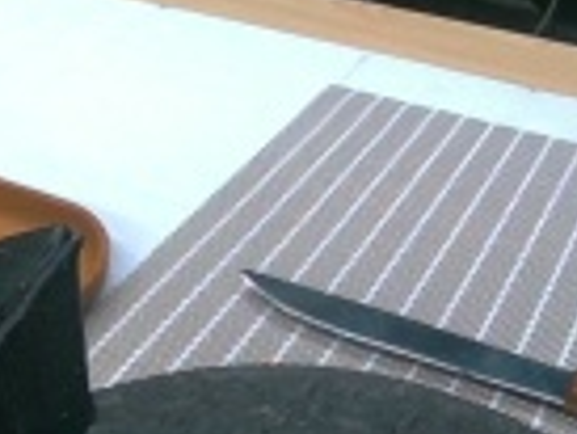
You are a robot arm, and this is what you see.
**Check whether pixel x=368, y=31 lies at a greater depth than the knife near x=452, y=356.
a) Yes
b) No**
a) Yes

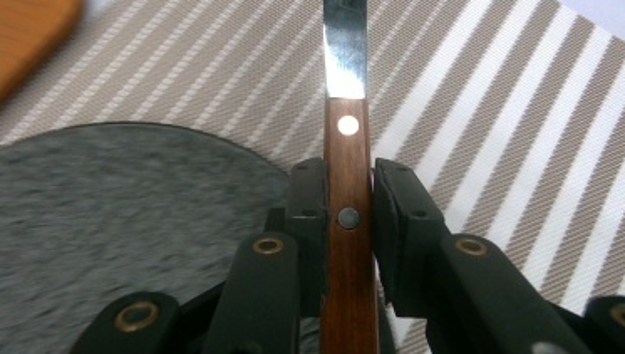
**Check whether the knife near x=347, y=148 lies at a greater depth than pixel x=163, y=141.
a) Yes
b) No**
b) No

